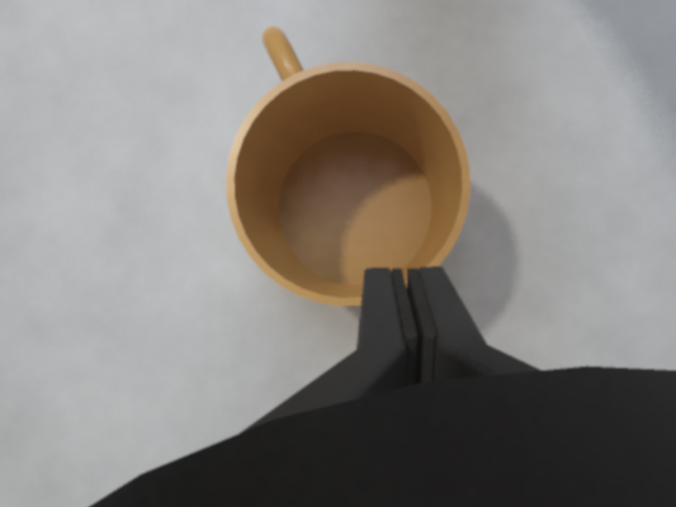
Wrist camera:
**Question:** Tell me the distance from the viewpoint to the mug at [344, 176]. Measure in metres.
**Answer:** Roughly 0.300 m.

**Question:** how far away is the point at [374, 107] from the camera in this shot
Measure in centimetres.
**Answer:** About 24.6 cm from the camera.

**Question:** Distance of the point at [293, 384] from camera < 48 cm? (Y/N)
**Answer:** Y.

